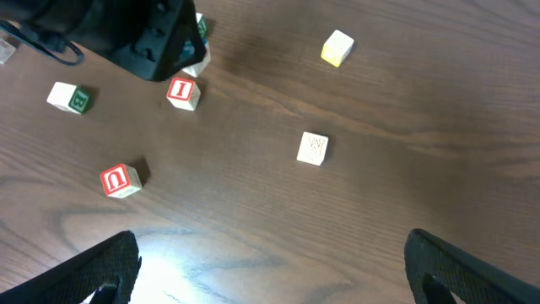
**Question:** If this photo were flipped horizontally, which side of the pale block at (x=314, y=143) would the red-printed block at (x=184, y=92) appear on, left or right?
A: right
B: left
**Answer:** A

**Question:** To drag the red-printed block at (x=184, y=92) toward the centre of the photo, which way should it be pulled, right or left?
A: right
B: left
**Answer:** A

**Question:** If a horizontal line swept down the image from its top edge, which would it touch first, the red-printed block at (x=184, y=92) or the pale block at (x=314, y=143)?
A: the red-printed block
B: the pale block
**Answer:** A

